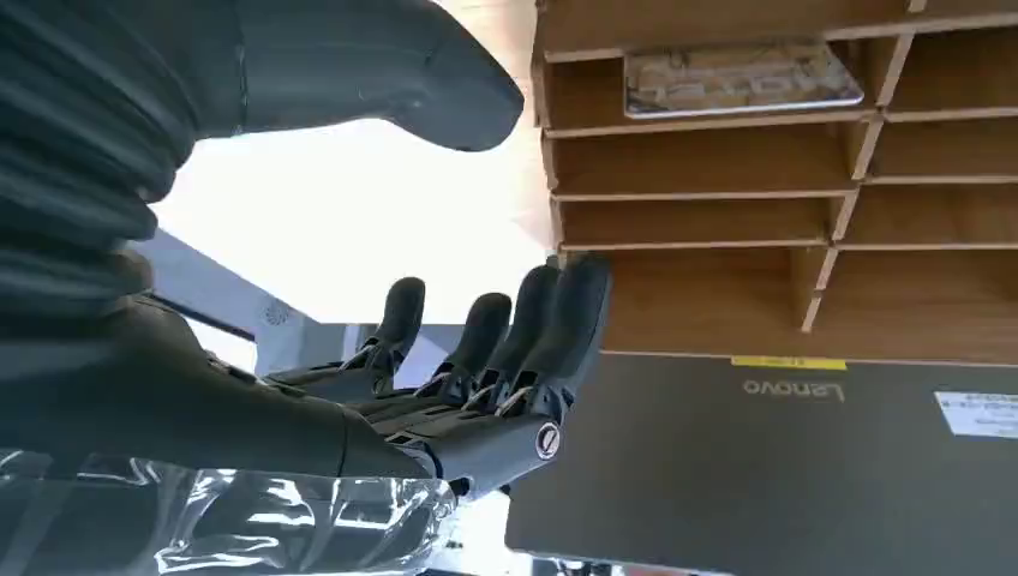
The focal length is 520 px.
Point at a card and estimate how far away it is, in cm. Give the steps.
Pixel: (741, 78)
Edge pixels: (624, 87), (849, 71)
Size in the image = sqrt((849 - 624)^2 + (87 - 71)^2) = 226 px
True size ≈ 5.5 cm
Depth = focal length * true size / size in the image = 520 * 5.5 / 226 = 12.7 cm
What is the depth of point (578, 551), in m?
0.299
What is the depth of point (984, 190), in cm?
18.9
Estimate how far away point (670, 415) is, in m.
0.347
